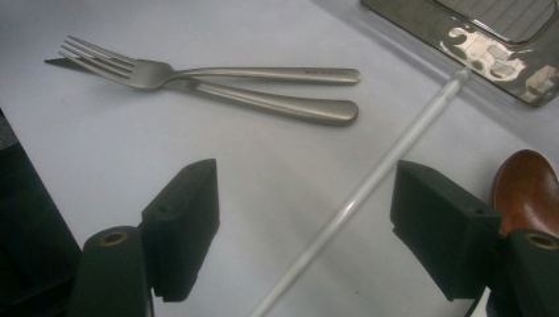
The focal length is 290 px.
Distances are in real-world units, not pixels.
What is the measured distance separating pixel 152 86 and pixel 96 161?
6.0 cm

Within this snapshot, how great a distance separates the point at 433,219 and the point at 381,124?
11.4 centimetres

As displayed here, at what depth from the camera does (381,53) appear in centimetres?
20.8

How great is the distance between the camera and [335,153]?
0.579 ft

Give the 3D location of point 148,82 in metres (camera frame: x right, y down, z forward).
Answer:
(-0.089, -0.052, 0.195)

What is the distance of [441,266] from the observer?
7.7cm

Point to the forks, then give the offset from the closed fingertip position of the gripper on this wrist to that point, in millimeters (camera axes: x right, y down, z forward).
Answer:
(264, 74), offset (-19, -64, 86)

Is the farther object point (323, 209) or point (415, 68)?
point (415, 68)

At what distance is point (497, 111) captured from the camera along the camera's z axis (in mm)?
186

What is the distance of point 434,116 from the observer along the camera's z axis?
0.185 m

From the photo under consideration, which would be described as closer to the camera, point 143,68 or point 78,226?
point 78,226

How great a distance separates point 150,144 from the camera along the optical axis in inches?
7.18

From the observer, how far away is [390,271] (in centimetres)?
14.8

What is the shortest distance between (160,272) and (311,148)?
0.126 meters

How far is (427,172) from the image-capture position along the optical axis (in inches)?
3.48

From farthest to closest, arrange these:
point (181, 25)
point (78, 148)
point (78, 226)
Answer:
point (181, 25)
point (78, 148)
point (78, 226)

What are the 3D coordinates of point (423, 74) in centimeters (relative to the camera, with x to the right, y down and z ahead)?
(10.1, -5.9, 19.9)

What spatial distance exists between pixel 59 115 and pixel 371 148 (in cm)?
20.8
